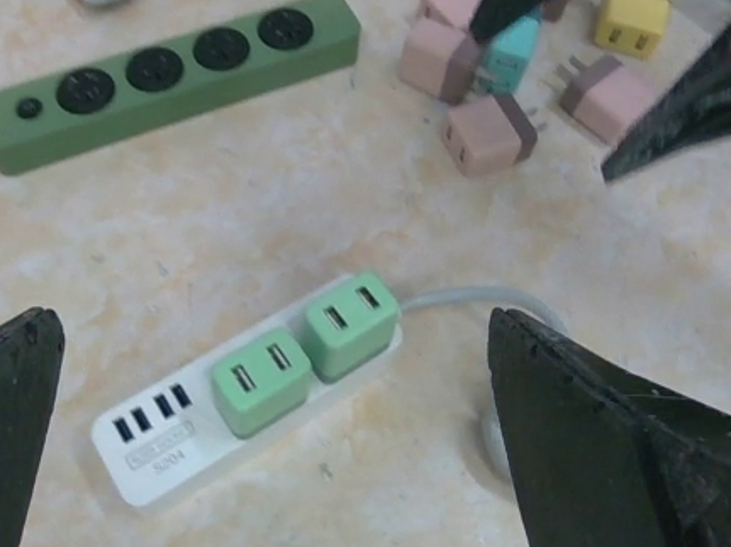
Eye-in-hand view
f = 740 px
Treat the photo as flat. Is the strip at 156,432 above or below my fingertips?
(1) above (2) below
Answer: 2
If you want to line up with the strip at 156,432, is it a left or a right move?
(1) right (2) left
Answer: 2
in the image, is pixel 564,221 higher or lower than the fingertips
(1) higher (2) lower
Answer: 1
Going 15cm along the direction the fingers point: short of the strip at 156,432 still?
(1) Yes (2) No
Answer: 2
